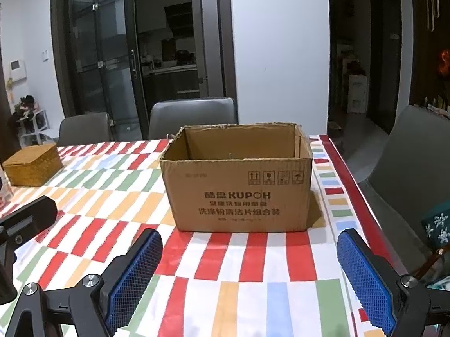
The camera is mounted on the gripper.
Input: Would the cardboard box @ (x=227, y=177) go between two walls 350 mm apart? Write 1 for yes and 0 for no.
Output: 1
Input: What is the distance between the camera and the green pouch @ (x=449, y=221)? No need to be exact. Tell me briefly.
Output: About 431 mm from the camera.
